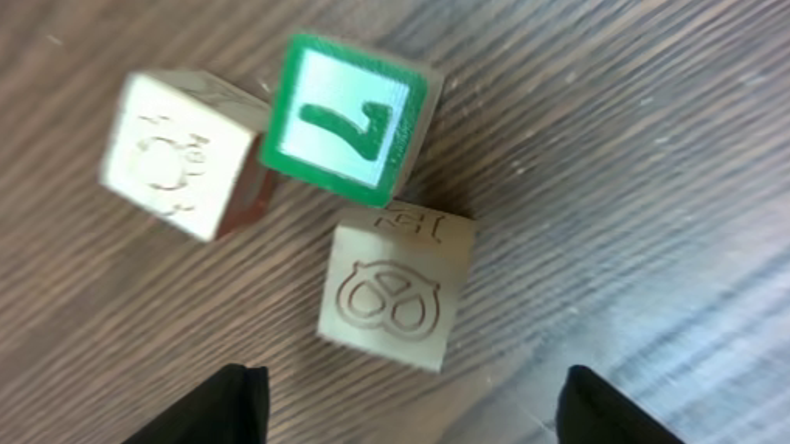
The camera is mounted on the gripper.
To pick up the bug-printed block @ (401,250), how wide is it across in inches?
1.2

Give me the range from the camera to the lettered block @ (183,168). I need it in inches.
4.5

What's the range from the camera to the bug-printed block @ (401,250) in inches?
4.3

